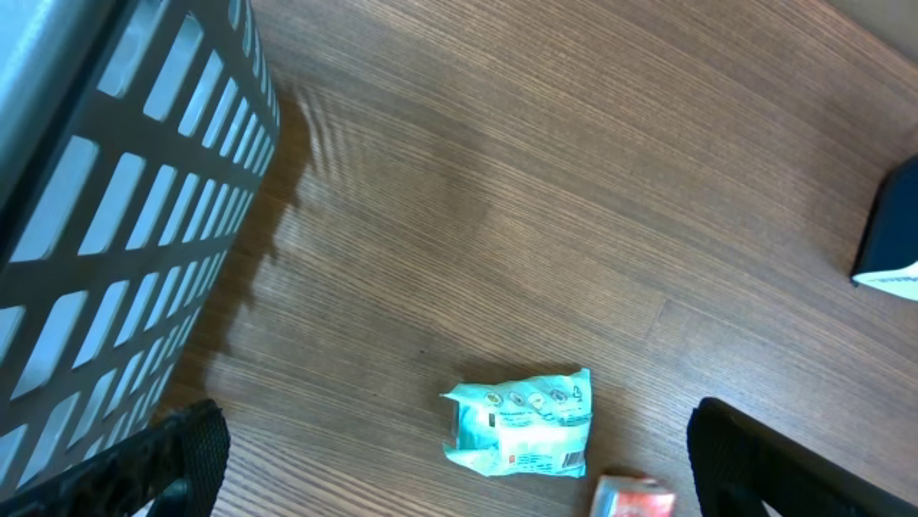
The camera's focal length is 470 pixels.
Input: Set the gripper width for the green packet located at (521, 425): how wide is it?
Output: Approximately 6.1 cm.
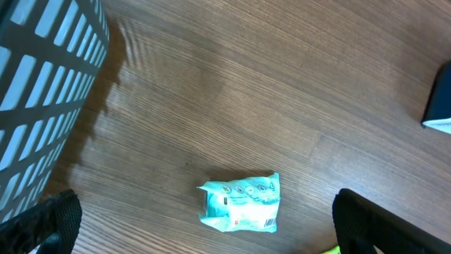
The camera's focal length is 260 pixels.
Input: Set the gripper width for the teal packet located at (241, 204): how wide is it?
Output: Approximately 6.0 cm.
